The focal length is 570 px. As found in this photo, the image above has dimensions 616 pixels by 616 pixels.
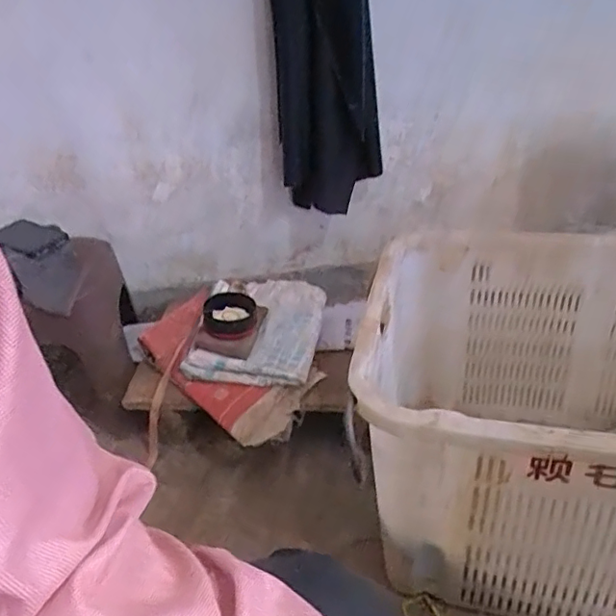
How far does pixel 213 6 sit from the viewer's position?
0.984m

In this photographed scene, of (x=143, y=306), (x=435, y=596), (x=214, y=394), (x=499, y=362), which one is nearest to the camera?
(x=435, y=596)

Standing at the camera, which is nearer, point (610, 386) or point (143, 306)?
point (610, 386)

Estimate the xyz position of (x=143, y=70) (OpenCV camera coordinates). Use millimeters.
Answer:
(-309, -447, 1069)

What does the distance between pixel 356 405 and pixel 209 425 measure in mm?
522

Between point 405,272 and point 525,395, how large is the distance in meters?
0.347

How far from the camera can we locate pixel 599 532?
58.7 cm

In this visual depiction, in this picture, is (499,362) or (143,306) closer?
(499,362)

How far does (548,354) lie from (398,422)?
0.600 m

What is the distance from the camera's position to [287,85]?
1.023m

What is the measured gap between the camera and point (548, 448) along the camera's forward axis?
1.708 ft

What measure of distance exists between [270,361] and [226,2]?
62.5 centimetres

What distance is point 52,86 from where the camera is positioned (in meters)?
1.075

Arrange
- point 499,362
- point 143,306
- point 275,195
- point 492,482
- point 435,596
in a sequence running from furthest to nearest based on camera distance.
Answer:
1. point 143,306
2. point 275,195
3. point 499,362
4. point 435,596
5. point 492,482

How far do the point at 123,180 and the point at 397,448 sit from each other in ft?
2.745

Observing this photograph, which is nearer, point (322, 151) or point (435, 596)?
point (435, 596)

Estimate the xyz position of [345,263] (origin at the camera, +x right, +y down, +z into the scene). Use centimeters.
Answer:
(9.0, -10.9, 137.8)

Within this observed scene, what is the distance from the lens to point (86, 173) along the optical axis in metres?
1.146

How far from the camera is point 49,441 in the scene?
238mm

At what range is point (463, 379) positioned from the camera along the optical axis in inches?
43.79

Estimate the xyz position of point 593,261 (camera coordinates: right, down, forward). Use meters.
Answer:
(0.444, -0.073, 0.883)

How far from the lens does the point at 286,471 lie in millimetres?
1040

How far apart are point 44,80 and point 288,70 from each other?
463 millimetres
